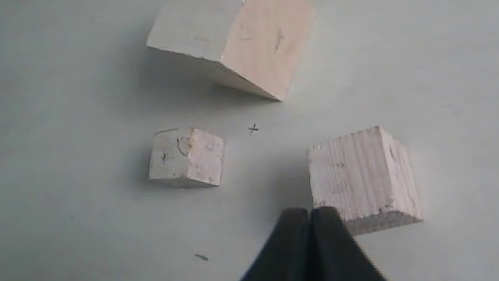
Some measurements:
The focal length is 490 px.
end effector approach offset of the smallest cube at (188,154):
23 centimeters
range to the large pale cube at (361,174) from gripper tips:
16 centimeters
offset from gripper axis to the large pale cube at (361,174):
right 3 centimeters, then down 6 centimeters
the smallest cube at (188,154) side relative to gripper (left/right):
left
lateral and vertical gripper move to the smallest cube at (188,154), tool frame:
left 9 centimeters, then down 9 centimeters
